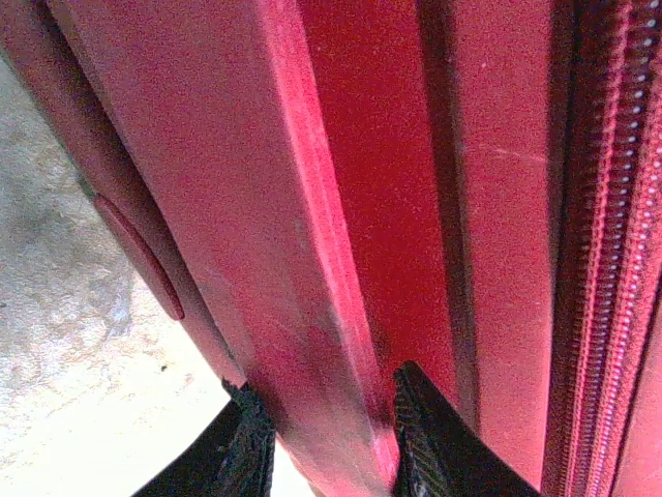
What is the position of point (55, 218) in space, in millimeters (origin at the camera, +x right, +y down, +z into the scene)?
(-73, -8, 105)

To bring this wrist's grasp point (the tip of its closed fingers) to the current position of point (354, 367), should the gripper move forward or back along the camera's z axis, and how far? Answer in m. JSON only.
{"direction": "back", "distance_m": 0.030}

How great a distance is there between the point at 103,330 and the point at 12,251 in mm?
34

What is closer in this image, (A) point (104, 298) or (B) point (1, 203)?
(B) point (1, 203)

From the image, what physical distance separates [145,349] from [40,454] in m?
0.037

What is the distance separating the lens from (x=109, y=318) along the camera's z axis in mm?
120

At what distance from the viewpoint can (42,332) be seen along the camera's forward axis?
4.06 inches

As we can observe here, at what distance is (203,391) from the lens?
156 millimetres

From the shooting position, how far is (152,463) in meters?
0.136

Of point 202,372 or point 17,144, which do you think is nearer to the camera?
point 17,144

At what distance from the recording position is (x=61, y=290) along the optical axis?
0.351ft

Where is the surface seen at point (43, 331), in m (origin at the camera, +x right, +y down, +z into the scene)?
(-0.075, 0.021, 0.103)

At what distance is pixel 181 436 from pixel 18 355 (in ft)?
0.223

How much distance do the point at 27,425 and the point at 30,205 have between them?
0.181 feet

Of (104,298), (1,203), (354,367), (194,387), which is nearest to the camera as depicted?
(354,367)

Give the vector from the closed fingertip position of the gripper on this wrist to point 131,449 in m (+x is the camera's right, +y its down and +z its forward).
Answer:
(-0.065, 0.031, 0.033)

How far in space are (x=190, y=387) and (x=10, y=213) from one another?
0.085m

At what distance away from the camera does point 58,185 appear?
0.105m

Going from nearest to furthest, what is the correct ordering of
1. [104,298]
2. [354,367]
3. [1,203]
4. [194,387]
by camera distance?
[354,367], [1,203], [104,298], [194,387]

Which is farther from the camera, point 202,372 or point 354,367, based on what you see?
point 202,372

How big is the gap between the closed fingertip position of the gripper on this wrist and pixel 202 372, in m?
0.080

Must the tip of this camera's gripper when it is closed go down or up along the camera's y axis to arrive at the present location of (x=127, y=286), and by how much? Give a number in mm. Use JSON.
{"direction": "up", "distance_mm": 22}

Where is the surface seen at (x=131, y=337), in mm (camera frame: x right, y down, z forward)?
(-64, 28, 127)

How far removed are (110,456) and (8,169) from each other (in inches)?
3.41

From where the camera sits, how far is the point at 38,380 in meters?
0.103

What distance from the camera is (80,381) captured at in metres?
0.113

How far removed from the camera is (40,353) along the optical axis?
0.103m
